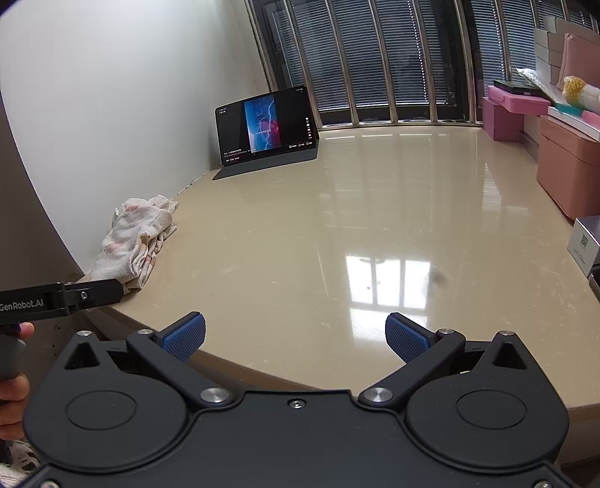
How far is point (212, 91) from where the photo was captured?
2.494ft

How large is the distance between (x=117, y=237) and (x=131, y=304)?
0.168 meters

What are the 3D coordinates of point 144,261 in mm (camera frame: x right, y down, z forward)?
(-246, 25, 407)

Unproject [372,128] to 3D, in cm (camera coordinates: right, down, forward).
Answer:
(23.6, -35.9, 78.2)

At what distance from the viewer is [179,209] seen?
1.985 feet

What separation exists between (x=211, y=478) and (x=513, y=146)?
771 millimetres

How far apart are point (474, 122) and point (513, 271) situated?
2.133 feet

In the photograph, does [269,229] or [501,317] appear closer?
[501,317]

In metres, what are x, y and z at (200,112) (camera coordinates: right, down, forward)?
(-0.284, -0.396, 0.732)

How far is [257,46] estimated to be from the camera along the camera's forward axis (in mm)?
832

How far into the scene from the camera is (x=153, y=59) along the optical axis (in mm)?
541

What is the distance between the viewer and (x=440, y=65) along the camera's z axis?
2.163 feet

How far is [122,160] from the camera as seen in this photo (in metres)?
0.532

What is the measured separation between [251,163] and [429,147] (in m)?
0.472

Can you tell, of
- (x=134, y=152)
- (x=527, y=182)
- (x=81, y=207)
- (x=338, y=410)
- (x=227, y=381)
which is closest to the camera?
(x=338, y=410)

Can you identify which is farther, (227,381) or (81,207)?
(81,207)

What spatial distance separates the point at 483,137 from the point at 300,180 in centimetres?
50.9

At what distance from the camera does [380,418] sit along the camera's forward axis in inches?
1.91

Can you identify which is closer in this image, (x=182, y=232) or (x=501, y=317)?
(x=501, y=317)

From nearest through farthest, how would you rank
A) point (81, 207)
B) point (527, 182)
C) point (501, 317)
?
point (501, 317) → point (527, 182) → point (81, 207)

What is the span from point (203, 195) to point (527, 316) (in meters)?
0.656

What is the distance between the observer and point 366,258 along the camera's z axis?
1.057 ft

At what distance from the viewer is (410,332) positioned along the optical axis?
0.318 ft
